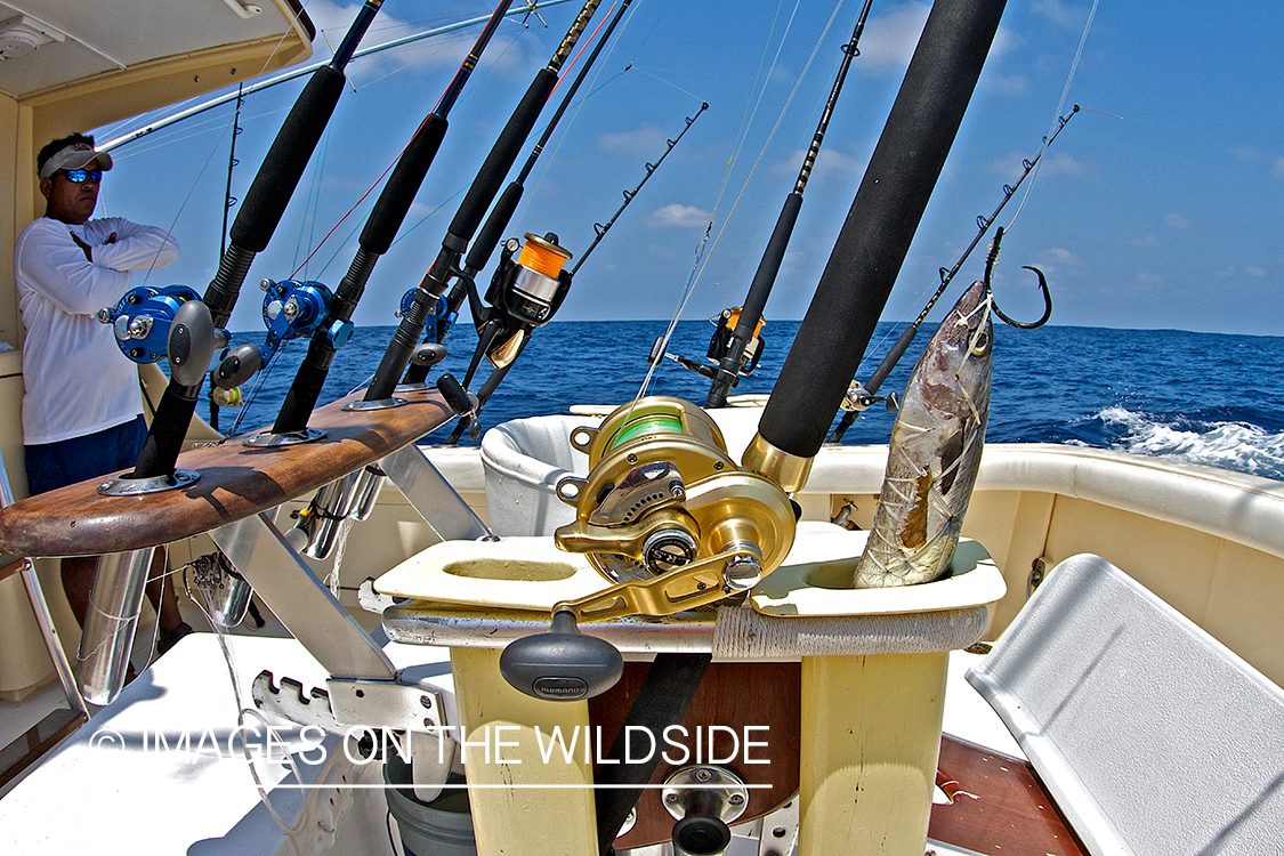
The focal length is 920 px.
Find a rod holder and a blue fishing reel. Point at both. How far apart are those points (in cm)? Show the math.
Rod holder: at (112, 624), depth ≈ 112.9 cm
Blue fishing reel: at (283, 328), depth ≈ 126.8 cm
Difference in the image plane ≈ 40.8 cm
Depth difference = 126.8 - 112.9 = 13.9 cm
Straight-line distance = √(difference in the image plane² + depth difference²) = √(40.8² + 13.9²) = 43.1 cm
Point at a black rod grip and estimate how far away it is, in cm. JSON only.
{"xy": [287, 161], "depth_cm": 122.0}
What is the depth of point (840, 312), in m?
0.903
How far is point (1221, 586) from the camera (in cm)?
179.2
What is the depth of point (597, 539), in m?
0.833
